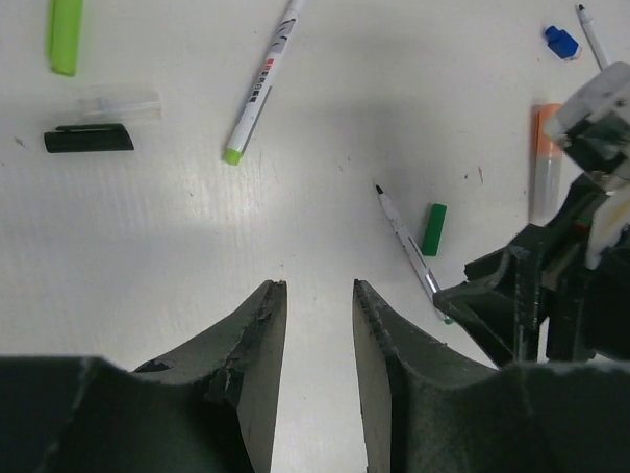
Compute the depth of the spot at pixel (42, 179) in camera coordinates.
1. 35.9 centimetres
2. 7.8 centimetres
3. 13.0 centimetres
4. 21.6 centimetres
4
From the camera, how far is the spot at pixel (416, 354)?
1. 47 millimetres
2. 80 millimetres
2
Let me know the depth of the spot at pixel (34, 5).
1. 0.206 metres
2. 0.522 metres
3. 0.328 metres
1
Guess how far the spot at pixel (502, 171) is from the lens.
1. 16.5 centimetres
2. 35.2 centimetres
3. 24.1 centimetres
2
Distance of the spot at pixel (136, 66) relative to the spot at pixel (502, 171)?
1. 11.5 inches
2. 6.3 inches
1
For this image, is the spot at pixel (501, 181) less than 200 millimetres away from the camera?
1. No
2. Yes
1
